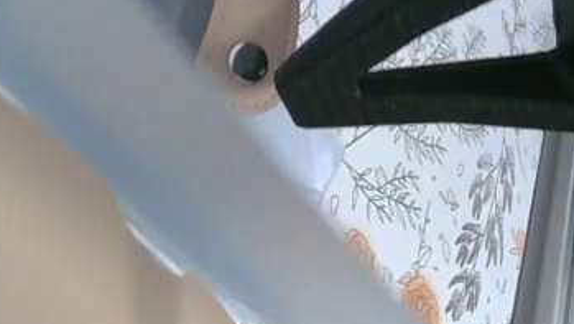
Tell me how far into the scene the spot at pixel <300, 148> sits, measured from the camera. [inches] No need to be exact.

Roughly 8in.

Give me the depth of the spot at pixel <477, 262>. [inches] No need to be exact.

I'd say 11in.

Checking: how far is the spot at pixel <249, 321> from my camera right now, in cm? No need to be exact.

About 18cm from the camera.

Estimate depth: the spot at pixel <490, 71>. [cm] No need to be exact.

Roughly 15cm from the viewpoint.

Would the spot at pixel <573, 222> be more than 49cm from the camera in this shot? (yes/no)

No.

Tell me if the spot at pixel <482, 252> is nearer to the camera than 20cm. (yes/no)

No.

